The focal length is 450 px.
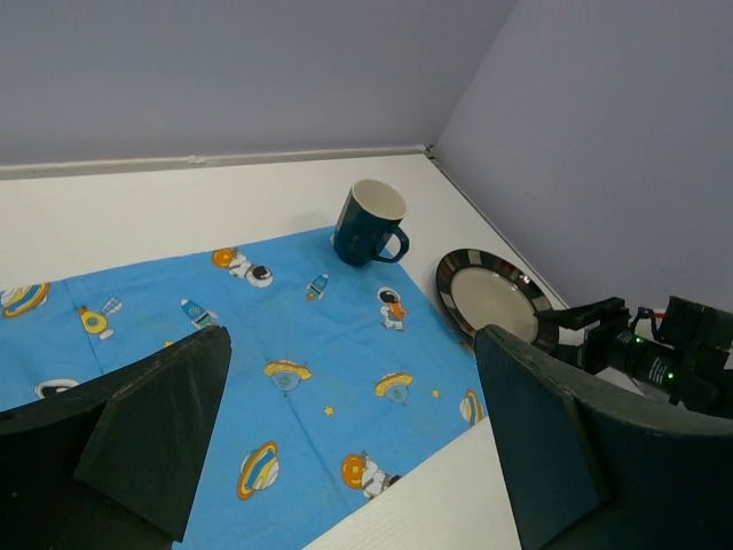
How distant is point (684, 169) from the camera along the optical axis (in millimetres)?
684

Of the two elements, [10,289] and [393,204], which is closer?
[10,289]

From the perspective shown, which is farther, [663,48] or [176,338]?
[663,48]

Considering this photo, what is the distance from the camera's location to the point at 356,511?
44.5cm

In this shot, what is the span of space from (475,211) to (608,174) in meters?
0.25

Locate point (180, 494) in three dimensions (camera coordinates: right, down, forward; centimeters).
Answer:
(-4.8, 5.3, 11.2)

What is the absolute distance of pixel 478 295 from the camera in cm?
74.0

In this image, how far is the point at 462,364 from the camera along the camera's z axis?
627 mm

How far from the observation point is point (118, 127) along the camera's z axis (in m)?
0.60

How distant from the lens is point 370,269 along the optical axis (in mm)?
680

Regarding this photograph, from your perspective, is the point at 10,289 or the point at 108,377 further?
the point at 10,289

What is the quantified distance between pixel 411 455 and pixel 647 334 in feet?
1.25

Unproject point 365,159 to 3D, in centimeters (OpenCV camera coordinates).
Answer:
(-0.8, -24.0, 88.4)

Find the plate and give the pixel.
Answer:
[495,296]

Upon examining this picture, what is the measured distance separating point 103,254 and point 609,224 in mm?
784

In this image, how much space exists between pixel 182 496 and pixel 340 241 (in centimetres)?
54.6

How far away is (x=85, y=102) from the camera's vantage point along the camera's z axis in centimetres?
55.6

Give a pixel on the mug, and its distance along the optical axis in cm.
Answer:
[369, 224], 60.1 cm

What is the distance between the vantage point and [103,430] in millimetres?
80
